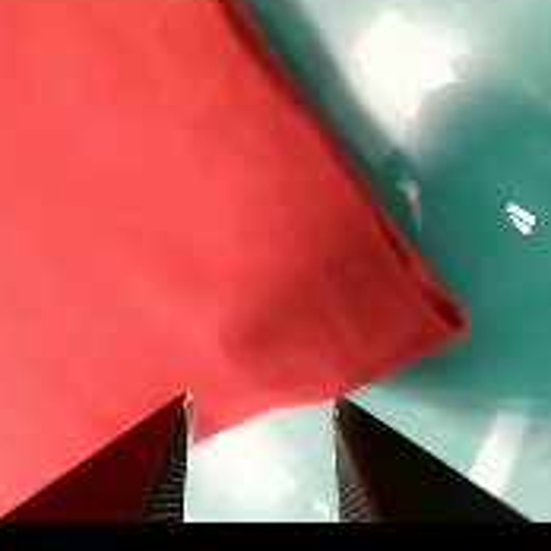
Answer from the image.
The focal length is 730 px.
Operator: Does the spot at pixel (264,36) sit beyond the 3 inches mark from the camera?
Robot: yes
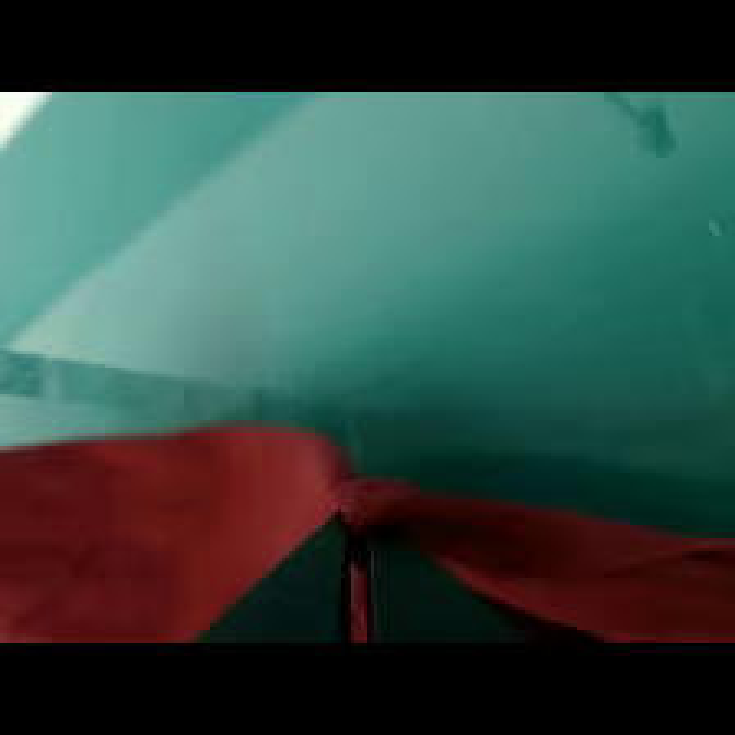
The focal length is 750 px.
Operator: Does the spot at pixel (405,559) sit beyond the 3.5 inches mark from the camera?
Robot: yes
